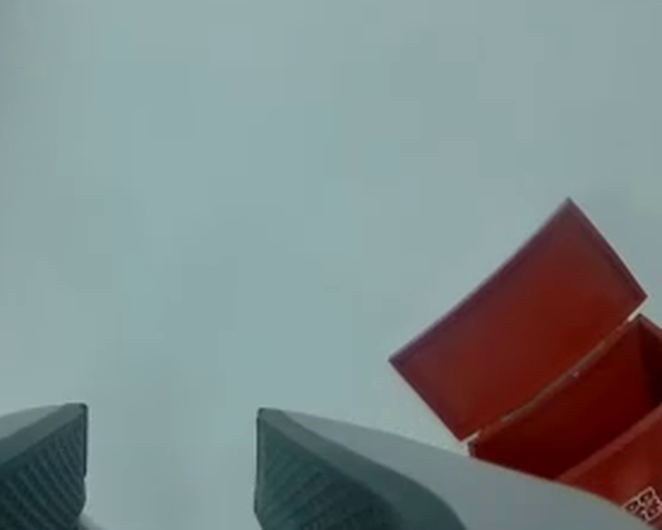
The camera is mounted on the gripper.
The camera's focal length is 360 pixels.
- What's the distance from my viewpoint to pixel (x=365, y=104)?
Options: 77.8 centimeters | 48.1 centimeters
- 48.1 centimeters
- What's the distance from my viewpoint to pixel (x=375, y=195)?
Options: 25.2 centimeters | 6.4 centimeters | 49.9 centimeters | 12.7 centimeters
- 49.9 centimeters
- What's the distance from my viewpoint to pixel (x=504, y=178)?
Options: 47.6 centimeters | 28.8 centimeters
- 47.6 centimeters
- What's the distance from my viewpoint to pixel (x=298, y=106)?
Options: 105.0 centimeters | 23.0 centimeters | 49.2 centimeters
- 49.2 centimeters
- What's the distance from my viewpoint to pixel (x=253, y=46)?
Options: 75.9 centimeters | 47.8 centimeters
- 47.8 centimeters
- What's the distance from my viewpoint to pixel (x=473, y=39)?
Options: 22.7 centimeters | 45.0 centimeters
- 45.0 centimeters
